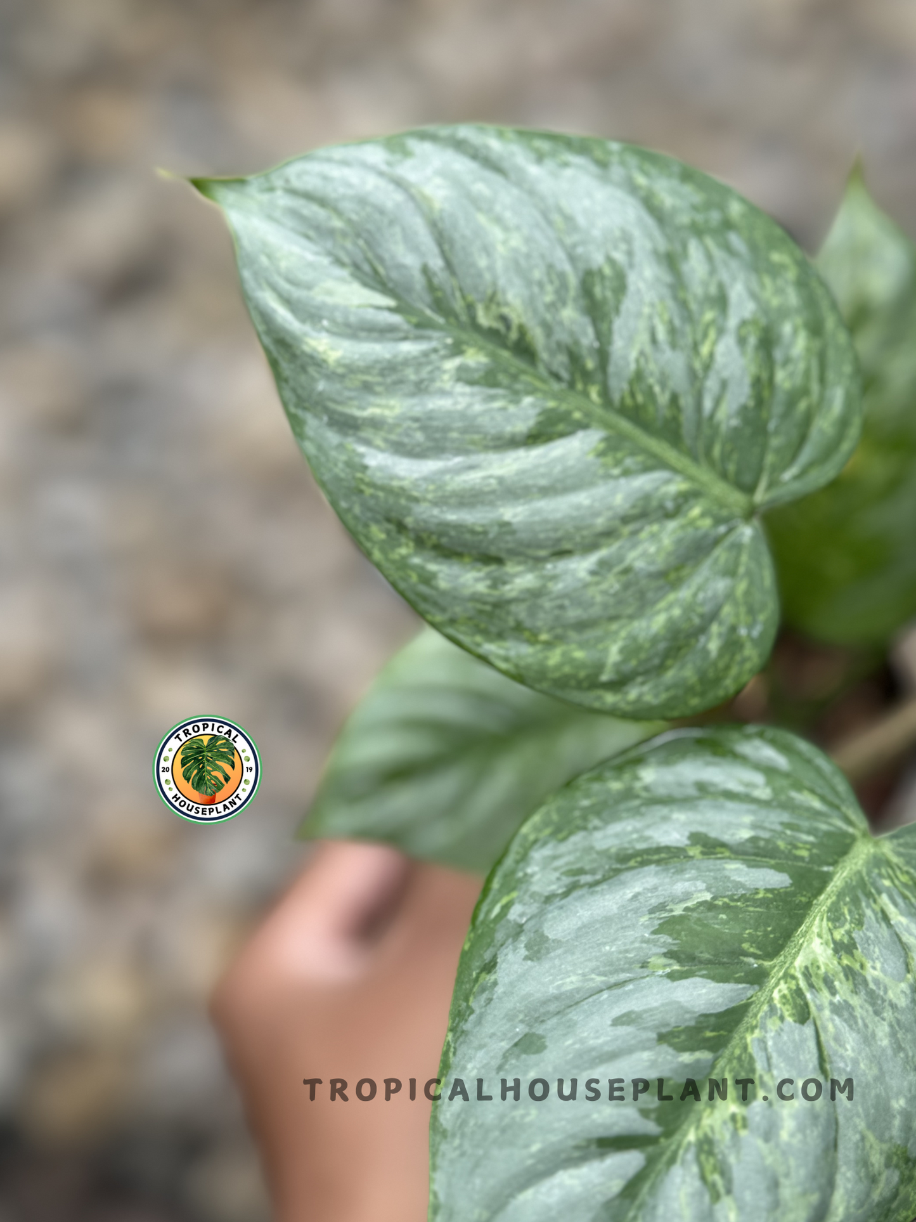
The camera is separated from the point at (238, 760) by 13.7 inches.
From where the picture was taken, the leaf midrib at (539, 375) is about 12.8 inches away.
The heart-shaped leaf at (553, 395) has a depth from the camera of 12.8 inches.
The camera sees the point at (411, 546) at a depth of 12.7 inches.
